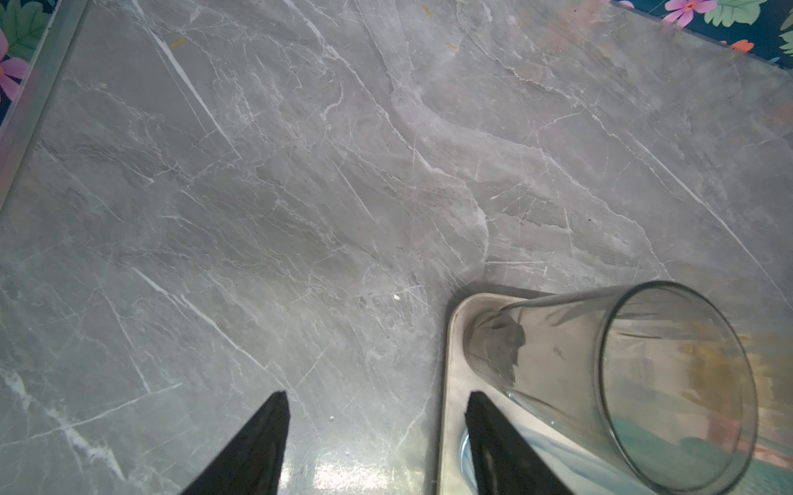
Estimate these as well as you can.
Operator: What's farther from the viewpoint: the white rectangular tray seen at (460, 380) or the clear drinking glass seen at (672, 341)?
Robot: The white rectangular tray.
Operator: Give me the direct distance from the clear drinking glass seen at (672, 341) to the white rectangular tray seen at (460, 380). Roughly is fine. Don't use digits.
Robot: One hundred forty-one millimetres.
